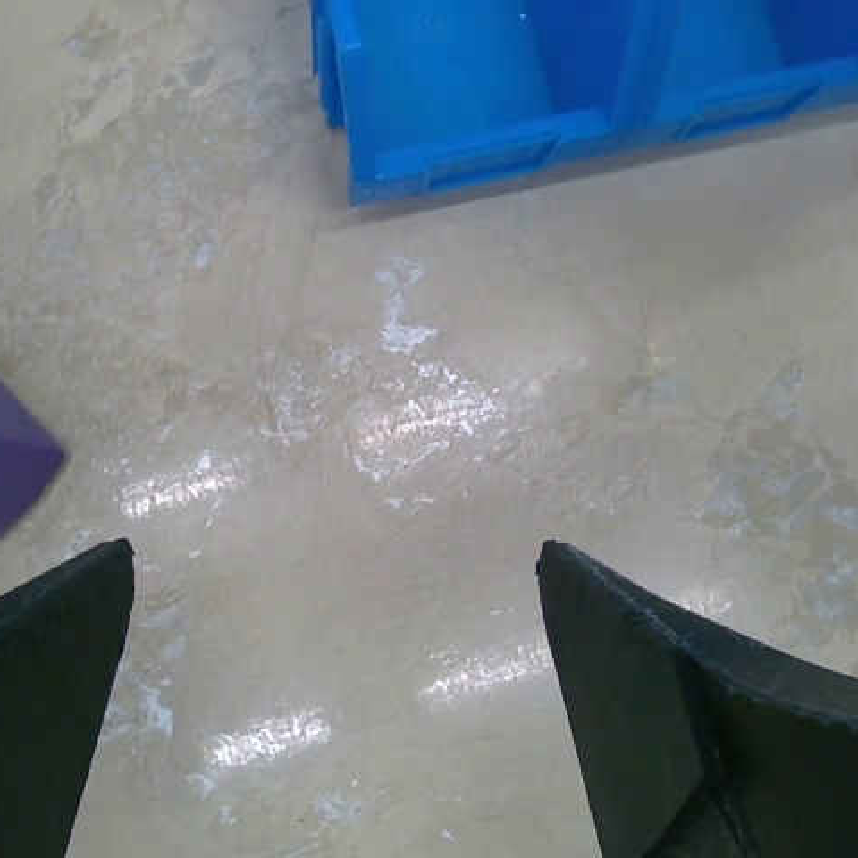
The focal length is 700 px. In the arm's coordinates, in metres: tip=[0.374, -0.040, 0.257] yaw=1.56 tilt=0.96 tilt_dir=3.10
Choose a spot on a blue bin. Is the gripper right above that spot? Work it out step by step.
Blue bin: pixel (454, 93)
Going straight down, the gripper lands at: (336, 527)
Offset right in the picture ≈ 0.069 m
Offset up in the picture ≈ 0.258 m
Picture right, in the arm's axes = (cos(yaw), sin(yaw)) = (cos(1.56), sin(1.56)) = (0.011, 1.000)
Picture up, in the arm's axes = (-sin(yaw), cos(yaw)) = (-1.000, 0.011)
Move = offset right · picture right + offset up · picture up = 0.069 · (0.011, 1.000) + 0.258 · (-1.000, 0.011) = (-0.257, 0.072) m
Target = tip + move = (0.374, -0.040) + (-0.257, 0.072) = (0.117, 0.032) m
Distance to move = √((-0.257)² + 0.072²) = 0.267 m
Lined up (within 0.02 m)? 0.267 ≥ 0.02, so no
